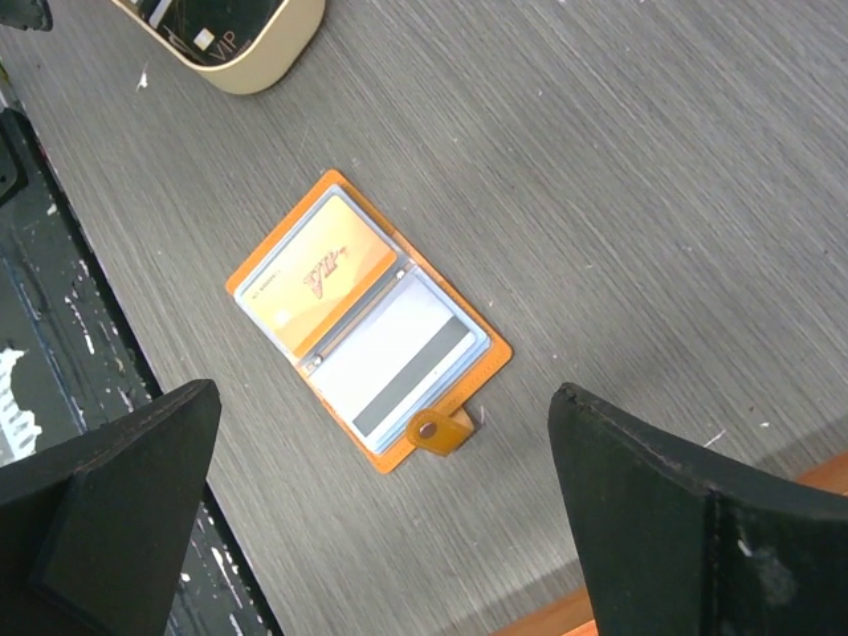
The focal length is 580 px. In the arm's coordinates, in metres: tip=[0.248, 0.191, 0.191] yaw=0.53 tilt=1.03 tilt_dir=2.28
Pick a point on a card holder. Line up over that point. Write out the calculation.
Card holder: at (387, 343)
Spot straight below the gripper: (478, 397)
Error right in the image ≈ -0.049 m
Error up in the image ≈ 0.031 m
Image right, in the arm's axes = (cos(yaw), sin(yaw)) = (cos(0.53), sin(0.53)) = (0.863, 0.506)
Image up, in the arm's axes = (-sin(yaw), cos(yaw)) = (-0.506, 0.863)
Move = error right × image right + error up × image up = -0.049 × (0.863, 0.506) + 0.031 × (-0.506, 0.863) = (-0.058, 0.002) m
Goal = tip + move = (0.248, 0.191) + (-0.058, 0.002) = (0.190, 0.193) m
Length of the move = √((-0.058)² + 0.002²) = 0.058 m
Lined up to begin with (within 0.02 m)? 0.058 ≥ 0.02, so no
